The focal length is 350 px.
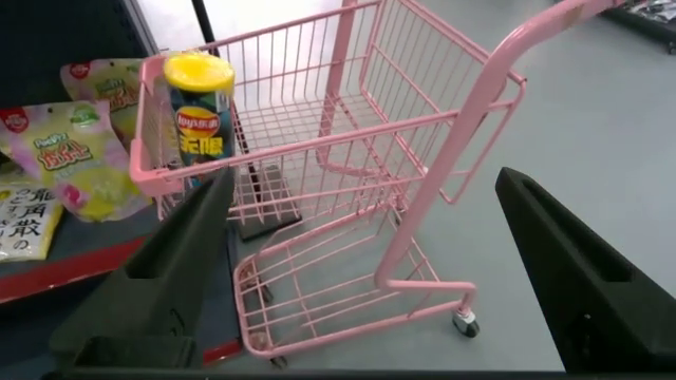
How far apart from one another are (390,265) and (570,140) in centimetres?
141.6

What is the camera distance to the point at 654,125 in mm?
1651

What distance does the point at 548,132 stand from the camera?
162.9 centimetres

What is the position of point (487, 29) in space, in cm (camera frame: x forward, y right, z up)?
(233.5, 101.9, 109.5)

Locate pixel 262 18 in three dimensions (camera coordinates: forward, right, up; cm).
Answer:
(237.0, -51.1, 118.3)

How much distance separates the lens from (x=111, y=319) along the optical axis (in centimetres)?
6.6

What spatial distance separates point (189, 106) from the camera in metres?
0.352

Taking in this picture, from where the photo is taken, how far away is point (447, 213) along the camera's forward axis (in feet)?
4.408

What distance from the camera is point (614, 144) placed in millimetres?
1576

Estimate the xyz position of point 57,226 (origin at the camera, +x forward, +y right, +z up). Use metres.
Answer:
(0.599, -0.486, -0.062)

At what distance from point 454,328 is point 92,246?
3.185 feet

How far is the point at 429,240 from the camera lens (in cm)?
127.6

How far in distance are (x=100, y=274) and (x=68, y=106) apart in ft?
0.941

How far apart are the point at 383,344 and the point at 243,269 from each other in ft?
1.565

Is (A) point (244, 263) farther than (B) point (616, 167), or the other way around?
(B) point (616, 167)

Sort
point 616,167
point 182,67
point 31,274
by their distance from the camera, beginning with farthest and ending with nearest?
point 616,167, point 31,274, point 182,67

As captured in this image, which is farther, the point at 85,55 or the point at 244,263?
the point at 244,263

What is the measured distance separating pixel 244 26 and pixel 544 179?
1996 millimetres

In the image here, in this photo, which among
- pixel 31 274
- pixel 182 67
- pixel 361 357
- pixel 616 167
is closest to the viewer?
pixel 182 67

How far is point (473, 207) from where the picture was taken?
4.484 ft

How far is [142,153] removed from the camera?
40.9 cm

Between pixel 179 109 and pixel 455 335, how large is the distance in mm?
1018
